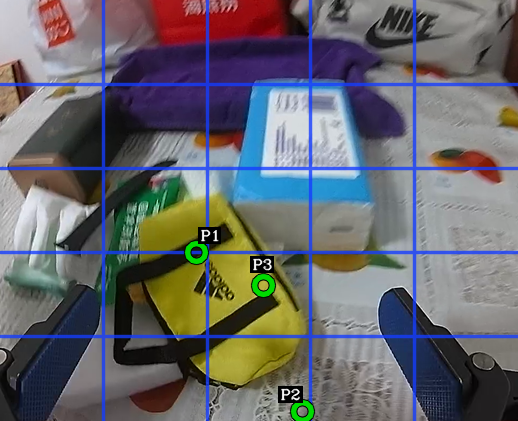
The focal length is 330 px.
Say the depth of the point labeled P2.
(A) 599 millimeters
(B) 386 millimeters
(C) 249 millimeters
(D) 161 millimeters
D
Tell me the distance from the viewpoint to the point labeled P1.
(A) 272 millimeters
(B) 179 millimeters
B
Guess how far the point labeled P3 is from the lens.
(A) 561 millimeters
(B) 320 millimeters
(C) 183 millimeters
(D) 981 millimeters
C
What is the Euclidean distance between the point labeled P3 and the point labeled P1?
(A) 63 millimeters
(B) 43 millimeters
B
